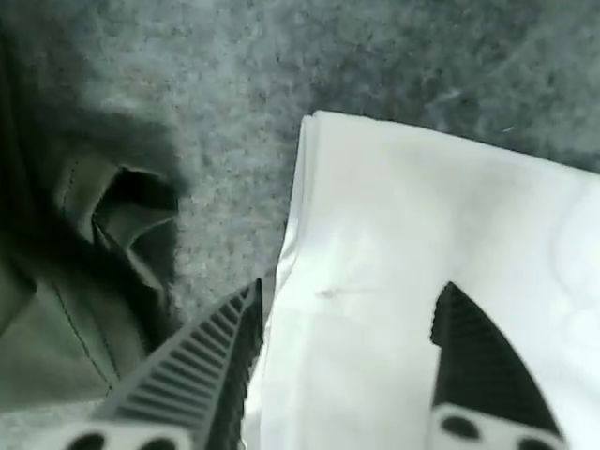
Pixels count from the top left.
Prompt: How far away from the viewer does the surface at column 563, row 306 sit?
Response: 0.178 metres.

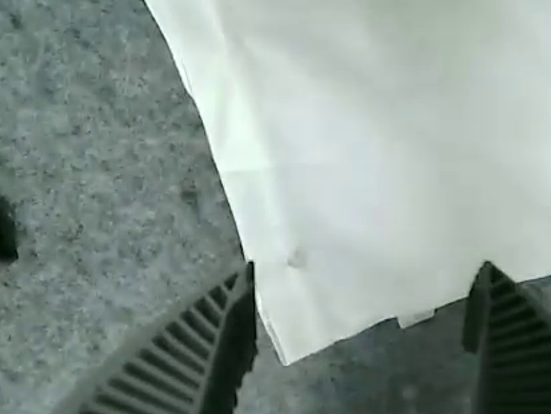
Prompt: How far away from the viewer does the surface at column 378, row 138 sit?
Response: 0.200 metres.

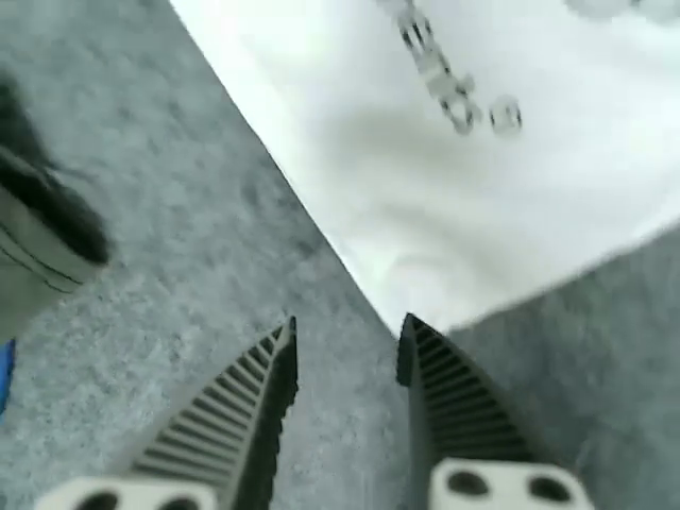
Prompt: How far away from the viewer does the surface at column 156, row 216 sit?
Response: 0.175 metres.

